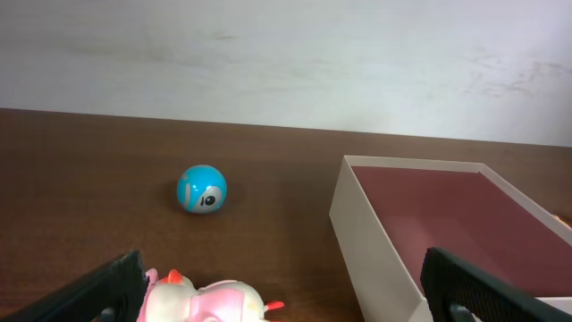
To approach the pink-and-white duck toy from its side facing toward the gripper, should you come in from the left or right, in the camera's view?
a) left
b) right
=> b)
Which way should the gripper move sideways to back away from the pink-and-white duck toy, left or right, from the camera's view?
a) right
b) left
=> a)
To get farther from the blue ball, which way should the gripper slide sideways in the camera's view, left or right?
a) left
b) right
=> b)
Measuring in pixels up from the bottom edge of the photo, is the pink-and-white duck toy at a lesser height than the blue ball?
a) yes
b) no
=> a)
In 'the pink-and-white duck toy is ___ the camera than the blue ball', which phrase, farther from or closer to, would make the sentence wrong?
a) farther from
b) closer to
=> a)
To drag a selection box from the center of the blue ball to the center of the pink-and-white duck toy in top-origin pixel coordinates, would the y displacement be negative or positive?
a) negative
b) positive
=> b)
